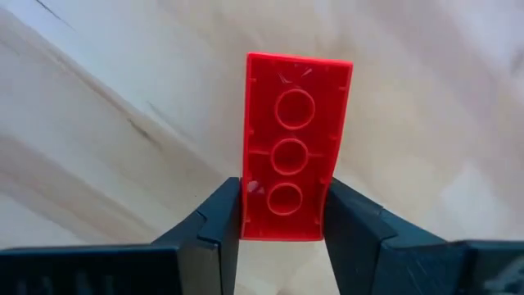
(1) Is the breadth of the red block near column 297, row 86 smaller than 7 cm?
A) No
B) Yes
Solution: B
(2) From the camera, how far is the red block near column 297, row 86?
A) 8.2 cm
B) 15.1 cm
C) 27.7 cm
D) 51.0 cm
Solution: A
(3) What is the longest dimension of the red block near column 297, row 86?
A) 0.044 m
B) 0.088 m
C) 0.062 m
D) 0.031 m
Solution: C
